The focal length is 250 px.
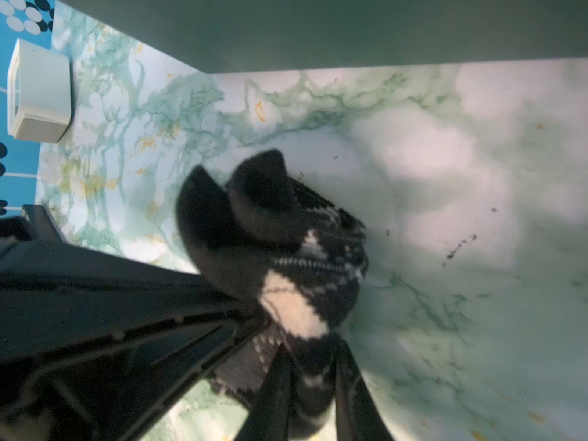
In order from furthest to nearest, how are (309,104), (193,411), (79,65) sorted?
(79,65), (193,411), (309,104)

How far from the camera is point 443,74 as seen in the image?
0.088m

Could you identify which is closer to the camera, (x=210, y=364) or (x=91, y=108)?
(x=210, y=364)

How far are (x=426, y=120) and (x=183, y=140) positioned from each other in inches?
6.36

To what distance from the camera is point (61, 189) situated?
338 mm

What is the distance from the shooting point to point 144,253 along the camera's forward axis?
0.701 ft

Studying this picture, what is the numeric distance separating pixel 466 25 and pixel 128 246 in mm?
265

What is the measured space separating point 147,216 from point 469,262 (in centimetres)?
22.4

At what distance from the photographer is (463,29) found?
65 millimetres

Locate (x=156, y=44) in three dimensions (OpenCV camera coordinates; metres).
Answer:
(-0.069, -0.083, 0.127)

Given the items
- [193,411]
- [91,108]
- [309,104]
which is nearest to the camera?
[309,104]

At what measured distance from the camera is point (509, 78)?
0.251 feet

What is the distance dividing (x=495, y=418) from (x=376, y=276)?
56mm

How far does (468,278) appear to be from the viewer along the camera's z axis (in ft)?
0.274

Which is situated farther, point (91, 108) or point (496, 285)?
point (91, 108)

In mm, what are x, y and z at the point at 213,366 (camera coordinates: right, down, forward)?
(-30, 52, 96)

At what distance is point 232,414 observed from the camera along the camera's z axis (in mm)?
151

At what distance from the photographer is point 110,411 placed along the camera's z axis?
0.089m

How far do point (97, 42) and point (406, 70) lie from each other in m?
0.341

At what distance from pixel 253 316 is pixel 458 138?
99 millimetres

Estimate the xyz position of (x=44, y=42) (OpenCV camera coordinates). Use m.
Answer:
(-0.411, -0.276, 0.429)

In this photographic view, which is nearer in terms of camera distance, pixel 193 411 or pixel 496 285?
pixel 496 285

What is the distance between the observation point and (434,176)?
0.089 m
